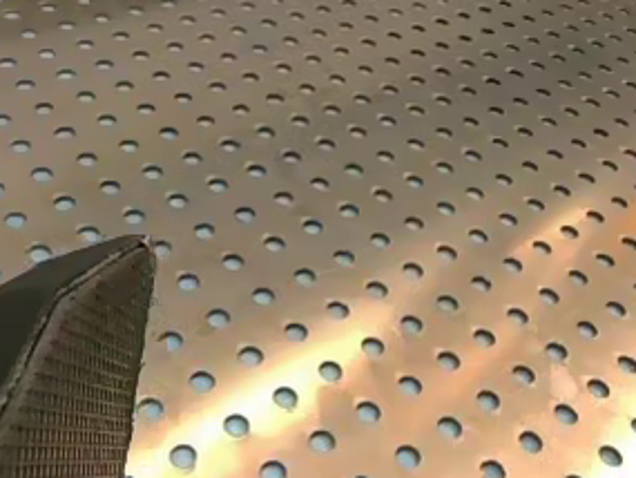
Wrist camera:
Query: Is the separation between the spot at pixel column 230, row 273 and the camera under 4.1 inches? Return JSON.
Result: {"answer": false}
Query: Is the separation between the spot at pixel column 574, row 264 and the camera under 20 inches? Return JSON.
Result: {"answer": true}
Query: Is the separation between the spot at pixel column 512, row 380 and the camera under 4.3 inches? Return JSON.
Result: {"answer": false}
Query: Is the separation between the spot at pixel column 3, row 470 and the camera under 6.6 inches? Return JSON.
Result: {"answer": true}
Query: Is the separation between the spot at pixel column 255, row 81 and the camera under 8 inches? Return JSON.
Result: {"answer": false}
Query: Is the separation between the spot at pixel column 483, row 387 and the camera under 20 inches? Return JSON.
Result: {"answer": true}
